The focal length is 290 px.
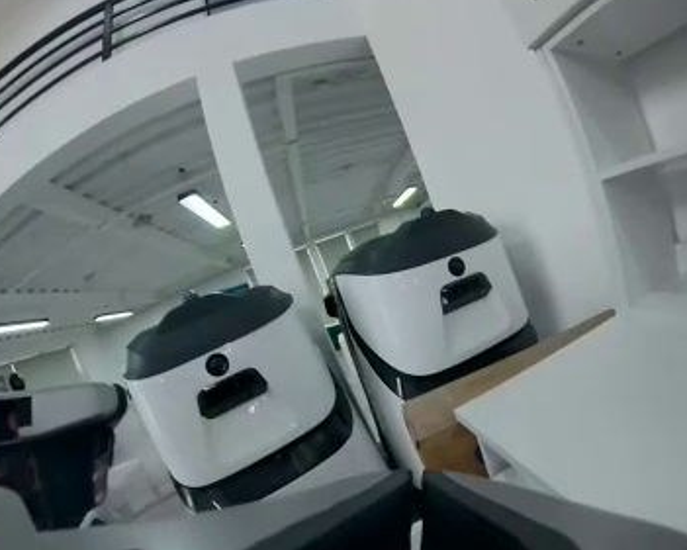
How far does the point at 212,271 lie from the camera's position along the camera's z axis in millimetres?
4968

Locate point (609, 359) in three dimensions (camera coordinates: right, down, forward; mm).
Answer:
(349, 103, 282)

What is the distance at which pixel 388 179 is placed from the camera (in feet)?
15.762

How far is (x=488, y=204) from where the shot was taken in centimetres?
106.6

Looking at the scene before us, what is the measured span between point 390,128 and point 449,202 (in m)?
2.390

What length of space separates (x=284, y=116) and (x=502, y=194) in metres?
1.989

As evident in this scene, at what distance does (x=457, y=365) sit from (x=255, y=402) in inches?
20.73

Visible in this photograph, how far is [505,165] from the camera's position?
891mm

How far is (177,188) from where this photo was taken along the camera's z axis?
289.2 centimetres

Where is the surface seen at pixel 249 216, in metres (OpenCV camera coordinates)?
(-0.463, -0.290, 1.498)

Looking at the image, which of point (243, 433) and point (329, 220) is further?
point (329, 220)

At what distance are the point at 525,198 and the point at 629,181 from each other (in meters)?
0.496

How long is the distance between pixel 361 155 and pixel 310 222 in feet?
4.832

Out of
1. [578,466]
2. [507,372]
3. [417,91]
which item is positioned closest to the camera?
[578,466]

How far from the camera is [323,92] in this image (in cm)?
241.9

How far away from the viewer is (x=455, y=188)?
1.282 m

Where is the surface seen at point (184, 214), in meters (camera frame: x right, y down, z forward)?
(-1.884, -0.741, 3.522)

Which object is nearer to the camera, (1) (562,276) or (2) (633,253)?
(2) (633,253)

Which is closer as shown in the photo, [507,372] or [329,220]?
[507,372]

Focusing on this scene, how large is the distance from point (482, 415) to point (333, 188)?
4599 mm

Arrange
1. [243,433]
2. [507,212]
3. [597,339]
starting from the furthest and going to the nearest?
[507,212], [243,433], [597,339]

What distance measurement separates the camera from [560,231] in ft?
2.407

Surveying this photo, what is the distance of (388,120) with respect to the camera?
10.340 feet
